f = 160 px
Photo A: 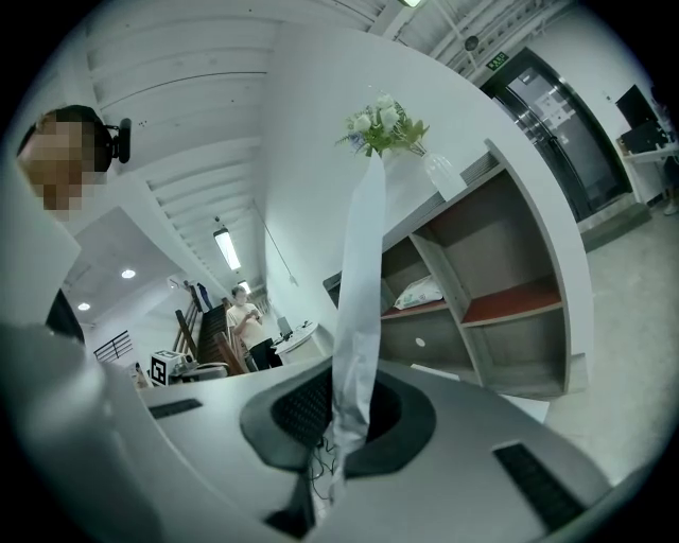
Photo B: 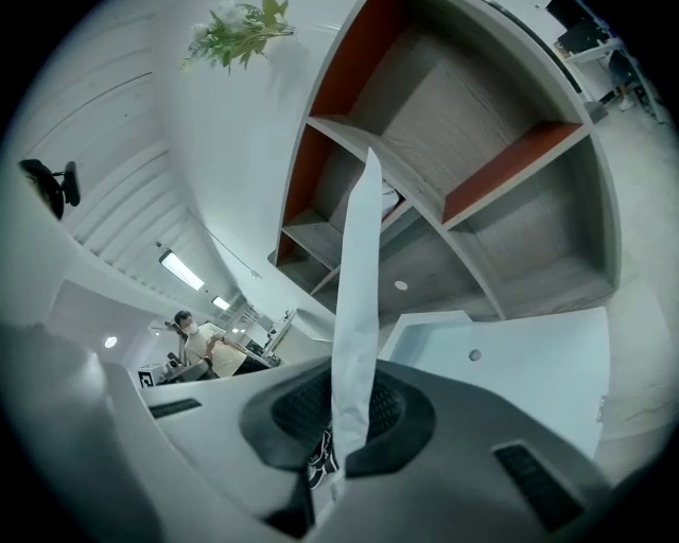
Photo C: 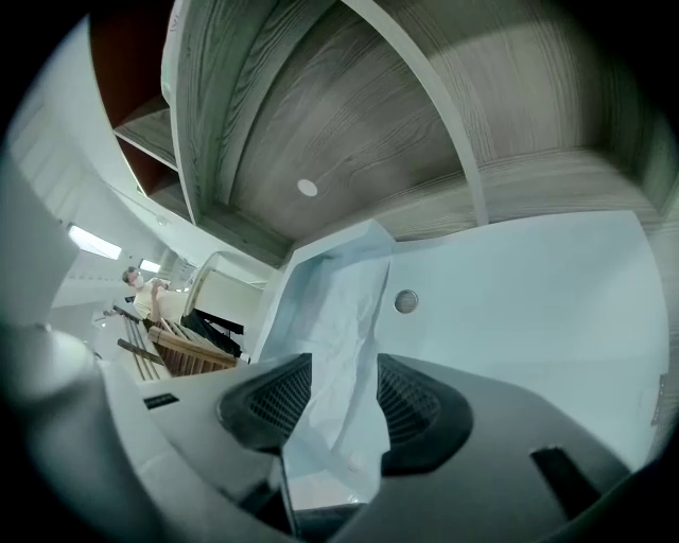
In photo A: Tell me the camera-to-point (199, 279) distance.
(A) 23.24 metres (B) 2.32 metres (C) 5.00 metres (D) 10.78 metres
(B)
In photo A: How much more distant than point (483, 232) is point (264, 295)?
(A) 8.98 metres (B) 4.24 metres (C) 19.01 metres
(B)
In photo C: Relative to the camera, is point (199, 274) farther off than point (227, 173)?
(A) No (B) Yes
(B)
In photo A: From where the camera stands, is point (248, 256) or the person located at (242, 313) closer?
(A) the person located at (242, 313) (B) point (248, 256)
(A)
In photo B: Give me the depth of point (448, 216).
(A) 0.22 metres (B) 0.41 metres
(A)
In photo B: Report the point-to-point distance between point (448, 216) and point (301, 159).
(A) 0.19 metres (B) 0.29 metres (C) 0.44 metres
(B)
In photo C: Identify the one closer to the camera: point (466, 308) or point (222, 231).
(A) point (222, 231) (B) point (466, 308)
(B)
